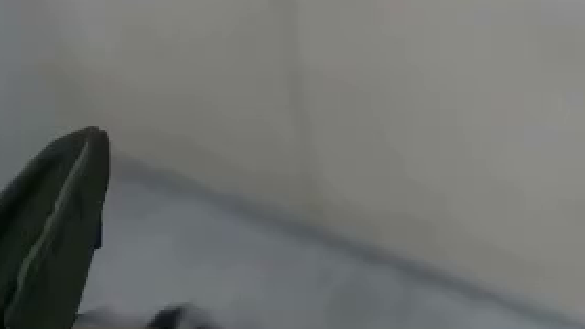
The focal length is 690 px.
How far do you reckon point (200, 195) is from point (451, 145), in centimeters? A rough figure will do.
45 centimeters
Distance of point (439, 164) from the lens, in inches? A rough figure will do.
30 inches
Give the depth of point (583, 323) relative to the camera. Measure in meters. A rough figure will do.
0.82 meters
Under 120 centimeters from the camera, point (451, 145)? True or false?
true
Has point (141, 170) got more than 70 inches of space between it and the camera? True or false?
false
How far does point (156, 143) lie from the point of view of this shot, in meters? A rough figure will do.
1.02 meters
